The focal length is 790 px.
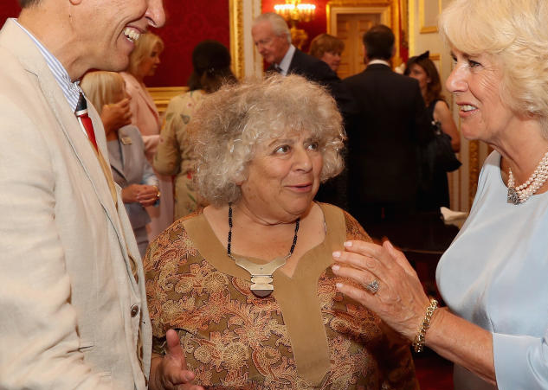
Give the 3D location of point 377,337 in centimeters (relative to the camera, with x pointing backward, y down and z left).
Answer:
(-204, 37, -26)

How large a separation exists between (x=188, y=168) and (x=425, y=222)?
4.58ft

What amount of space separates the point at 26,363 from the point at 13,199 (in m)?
0.22

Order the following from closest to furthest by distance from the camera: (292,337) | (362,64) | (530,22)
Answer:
(530,22), (292,337), (362,64)

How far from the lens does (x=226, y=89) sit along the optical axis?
2.45 m

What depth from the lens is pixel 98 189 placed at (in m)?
1.30

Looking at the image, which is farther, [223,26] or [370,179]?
[223,26]

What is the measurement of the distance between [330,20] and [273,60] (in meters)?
9.74

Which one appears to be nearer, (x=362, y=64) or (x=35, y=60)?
(x=35, y=60)

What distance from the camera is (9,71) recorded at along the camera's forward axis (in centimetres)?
122

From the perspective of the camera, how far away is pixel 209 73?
16.3ft

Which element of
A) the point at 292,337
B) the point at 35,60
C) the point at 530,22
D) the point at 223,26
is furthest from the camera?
the point at 223,26

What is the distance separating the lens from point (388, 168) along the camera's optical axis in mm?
5222

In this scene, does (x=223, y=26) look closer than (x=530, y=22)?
No

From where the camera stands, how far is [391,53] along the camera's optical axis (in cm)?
554

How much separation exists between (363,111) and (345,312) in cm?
326

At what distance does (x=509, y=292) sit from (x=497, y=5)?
23.8 inches

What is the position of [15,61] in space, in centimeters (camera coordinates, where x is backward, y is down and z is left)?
(-125, -21, 41)

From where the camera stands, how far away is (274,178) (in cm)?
223

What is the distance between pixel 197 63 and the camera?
4.98 metres

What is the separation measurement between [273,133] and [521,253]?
0.88 meters

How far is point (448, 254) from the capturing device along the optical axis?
190 centimetres

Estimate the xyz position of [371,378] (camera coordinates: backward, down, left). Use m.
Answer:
(-2.03, 0.47, -0.25)
